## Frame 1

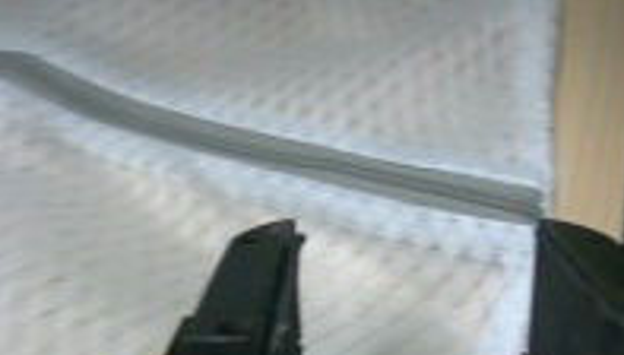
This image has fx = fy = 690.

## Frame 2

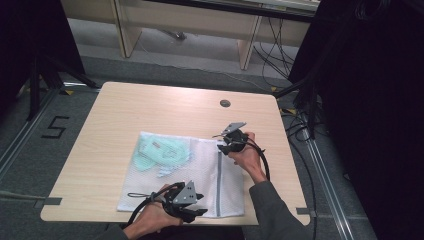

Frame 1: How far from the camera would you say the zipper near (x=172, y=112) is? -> About 0.193 metres.
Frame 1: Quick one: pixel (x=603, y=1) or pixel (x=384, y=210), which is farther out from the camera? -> Pixel (x=603, y=1).
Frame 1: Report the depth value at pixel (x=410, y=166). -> About 0.177 metres.
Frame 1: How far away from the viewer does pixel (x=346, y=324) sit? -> About 0.151 metres.
